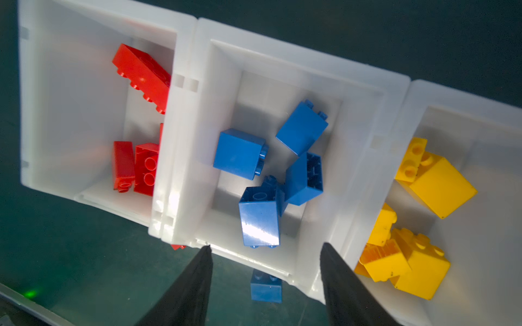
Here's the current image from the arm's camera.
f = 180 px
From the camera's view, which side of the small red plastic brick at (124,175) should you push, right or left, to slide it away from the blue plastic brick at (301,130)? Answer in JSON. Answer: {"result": "right"}
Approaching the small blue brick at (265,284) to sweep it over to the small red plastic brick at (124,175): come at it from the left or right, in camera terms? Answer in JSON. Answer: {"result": "right"}
